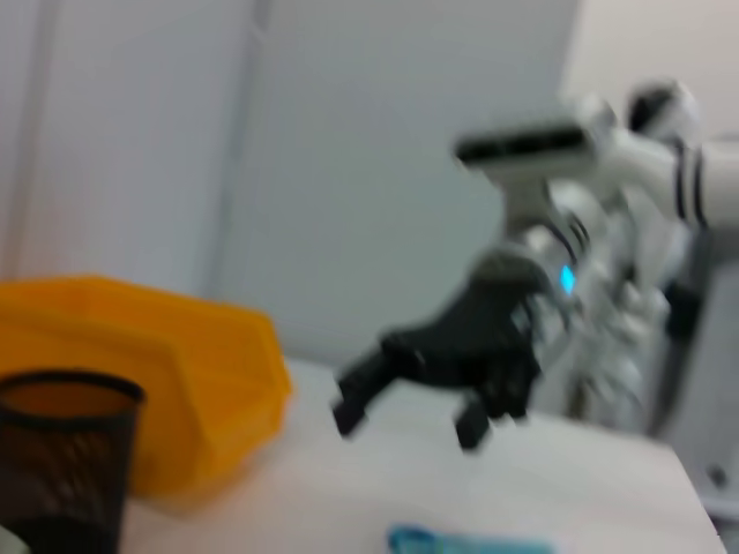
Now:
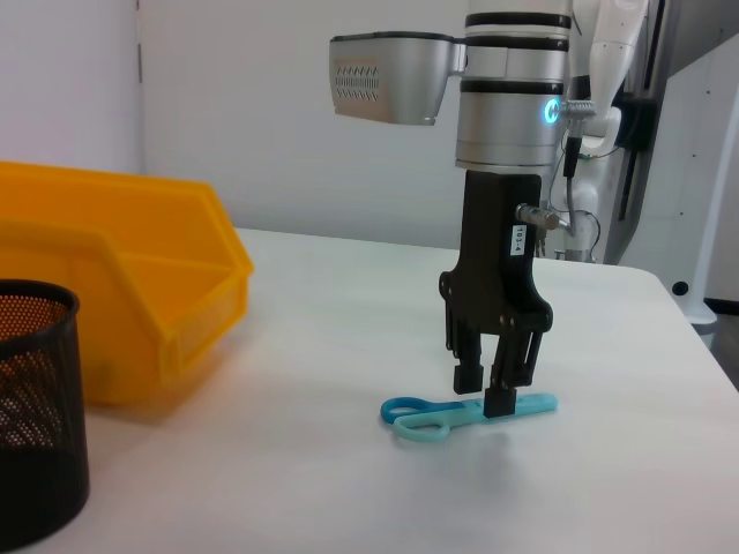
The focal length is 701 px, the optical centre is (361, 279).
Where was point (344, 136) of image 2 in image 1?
[392, 287]
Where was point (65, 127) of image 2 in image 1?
[153, 250]
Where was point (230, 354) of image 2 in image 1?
[258, 467]
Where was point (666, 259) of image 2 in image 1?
[708, 450]
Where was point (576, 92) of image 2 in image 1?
[625, 274]
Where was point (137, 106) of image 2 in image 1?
[216, 239]
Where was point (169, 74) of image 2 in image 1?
[248, 215]
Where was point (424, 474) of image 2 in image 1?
out of view
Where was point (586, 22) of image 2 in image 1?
[637, 211]
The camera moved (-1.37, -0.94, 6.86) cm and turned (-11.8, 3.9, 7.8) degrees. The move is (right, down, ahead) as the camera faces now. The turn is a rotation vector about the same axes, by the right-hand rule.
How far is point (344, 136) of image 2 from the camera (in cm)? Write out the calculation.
Same point in image 1: (392, 287)
Lens distortion: small
Without the rotation = (392, 287) rotated by (11.8, -3.9, -7.8) degrees = (335, 140)
Shift in x = 335 - 344 = -9 px, too small to triangulate
Depth ≈ 85.4 cm
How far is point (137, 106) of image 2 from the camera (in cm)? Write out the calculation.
Same point in image 1: (216, 239)
Lens distortion: small
Without the rotation = (216, 239) rotated by (11.8, -3.9, -7.8) degrees = (146, 114)
Shift in x = 146 - 137 = 9 px, too small to triangulate
Depth ≈ 87.4 cm
